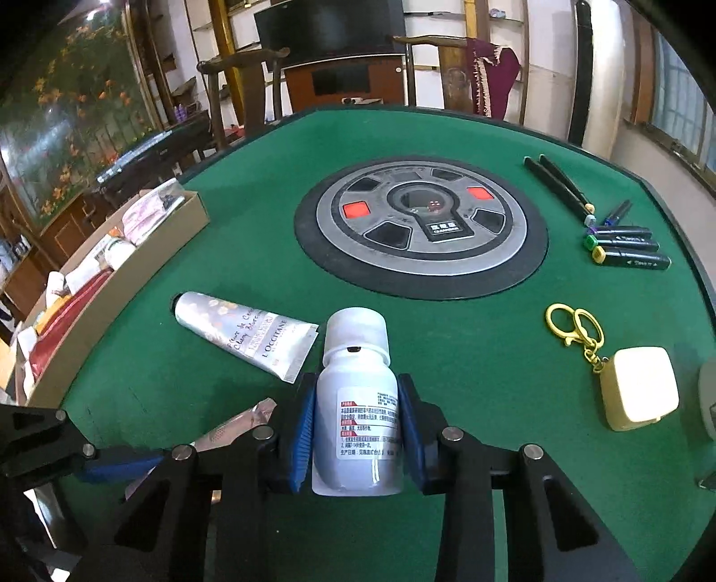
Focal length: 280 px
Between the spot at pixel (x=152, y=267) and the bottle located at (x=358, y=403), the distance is 240 millimeters.
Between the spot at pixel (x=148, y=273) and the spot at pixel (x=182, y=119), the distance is 3414 millimeters.
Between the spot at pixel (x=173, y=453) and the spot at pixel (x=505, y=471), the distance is 101 millimeters.
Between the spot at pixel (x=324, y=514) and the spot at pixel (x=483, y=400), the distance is 92 millimeters.
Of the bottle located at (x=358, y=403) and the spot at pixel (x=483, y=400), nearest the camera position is the bottle located at (x=358, y=403).
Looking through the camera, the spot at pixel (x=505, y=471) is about 63 millimeters away.
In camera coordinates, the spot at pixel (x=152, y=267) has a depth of 211 millimeters.
